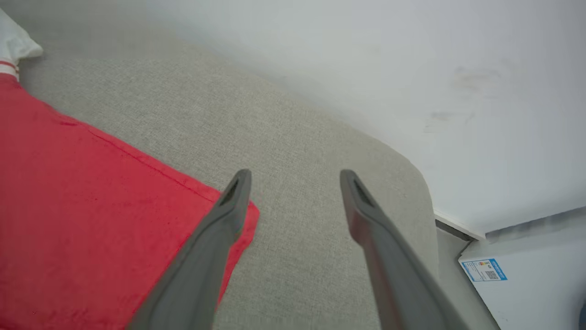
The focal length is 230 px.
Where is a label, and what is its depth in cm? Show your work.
Position in the image: (483, 269)
Opposite edges: (466, 272), (501, 269)
Apparent size = sqrt((501 - 466)**2 + (272 - 269)**2) = 35 px
Real size ~ 10.7 cm
Depth = focal length * real size / apparent size = 230 * 10.7 / 35 = 70.3 cm
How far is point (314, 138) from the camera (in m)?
0.34
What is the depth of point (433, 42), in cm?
39.6
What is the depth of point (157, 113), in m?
0.26
